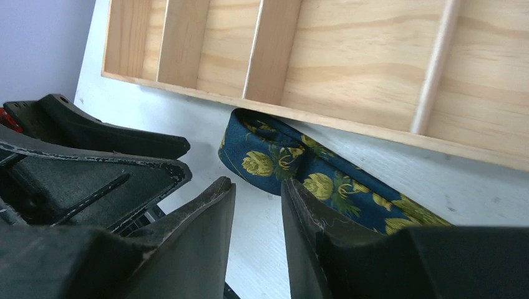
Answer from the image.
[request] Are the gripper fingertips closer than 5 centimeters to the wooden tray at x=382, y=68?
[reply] no
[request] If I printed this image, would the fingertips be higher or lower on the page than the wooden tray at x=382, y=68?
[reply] lower
